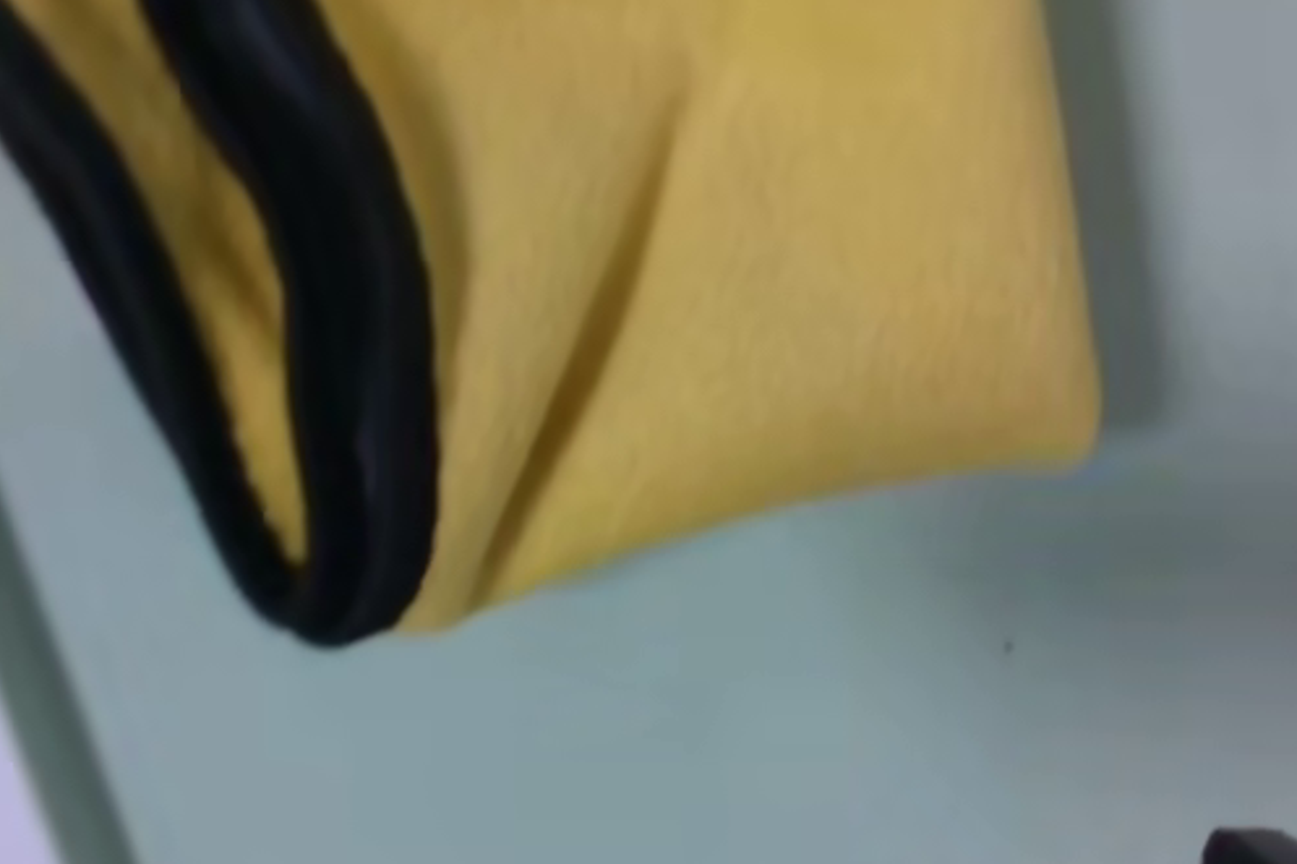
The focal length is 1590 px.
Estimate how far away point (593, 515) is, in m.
0.24
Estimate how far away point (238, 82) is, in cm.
23.0
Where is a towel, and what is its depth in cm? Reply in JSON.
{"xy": [510, 254], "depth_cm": 23.3}
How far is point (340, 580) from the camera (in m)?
0.24
